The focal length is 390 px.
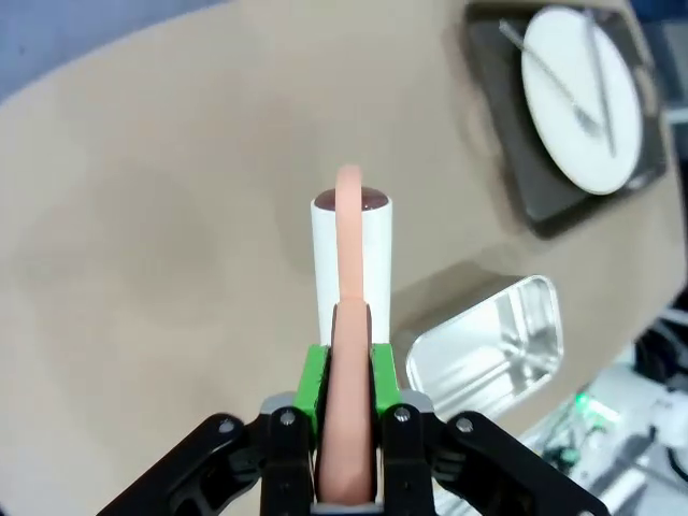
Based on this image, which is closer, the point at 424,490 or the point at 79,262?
the point at 424,490

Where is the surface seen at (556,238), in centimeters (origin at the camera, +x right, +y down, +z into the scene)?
(26.9, -3.3, 44.2)

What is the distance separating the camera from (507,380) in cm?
41.1

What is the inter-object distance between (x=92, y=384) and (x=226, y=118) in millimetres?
277

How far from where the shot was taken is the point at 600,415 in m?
0.67

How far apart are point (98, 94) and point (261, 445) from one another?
1.103 ft

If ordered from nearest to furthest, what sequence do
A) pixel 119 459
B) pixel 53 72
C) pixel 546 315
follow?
pixel 53 72
pixel 119 459
pixel 546 315

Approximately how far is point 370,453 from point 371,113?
0.32m

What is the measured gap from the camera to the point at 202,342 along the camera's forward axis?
0.33 meters

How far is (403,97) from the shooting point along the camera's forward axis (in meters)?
0.37

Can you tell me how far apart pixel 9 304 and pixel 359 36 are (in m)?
0.43

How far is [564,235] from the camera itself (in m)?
0.45

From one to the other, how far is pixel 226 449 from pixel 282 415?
21 mm

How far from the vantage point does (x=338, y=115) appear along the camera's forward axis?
1.145 ft

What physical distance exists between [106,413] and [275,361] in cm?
17.8

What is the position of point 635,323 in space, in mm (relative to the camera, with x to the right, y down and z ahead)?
(493, 99, 522)

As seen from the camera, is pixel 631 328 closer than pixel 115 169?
No

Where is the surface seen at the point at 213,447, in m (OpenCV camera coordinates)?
(-0.037, 0.052, 0.098)

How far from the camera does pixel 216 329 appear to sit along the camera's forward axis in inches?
13.21

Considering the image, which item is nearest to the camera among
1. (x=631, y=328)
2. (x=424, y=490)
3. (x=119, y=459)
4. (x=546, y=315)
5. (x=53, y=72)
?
(x=424, y=490)

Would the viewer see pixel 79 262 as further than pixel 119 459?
No

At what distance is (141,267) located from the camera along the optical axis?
31.1 cm

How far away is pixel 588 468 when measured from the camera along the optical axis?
2.528ft
